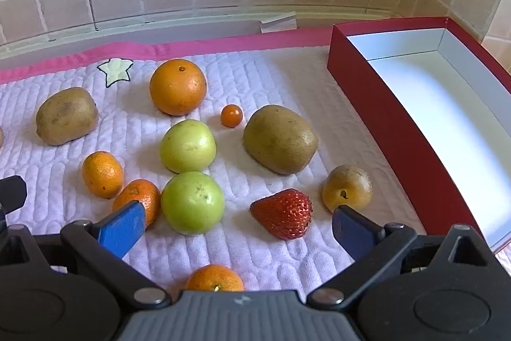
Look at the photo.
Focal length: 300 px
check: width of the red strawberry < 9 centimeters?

Yes

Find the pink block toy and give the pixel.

I don't see the pink block toy anywhere in the frame.

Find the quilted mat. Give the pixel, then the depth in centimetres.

(x=280, y=89), 36 centimeters

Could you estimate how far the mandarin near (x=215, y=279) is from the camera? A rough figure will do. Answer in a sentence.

I'd estimate 19 centimeters.

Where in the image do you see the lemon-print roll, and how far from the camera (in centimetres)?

There isn't a lemon-print roll in this view.

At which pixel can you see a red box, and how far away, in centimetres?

(x=394, y=130), 27 centimeters

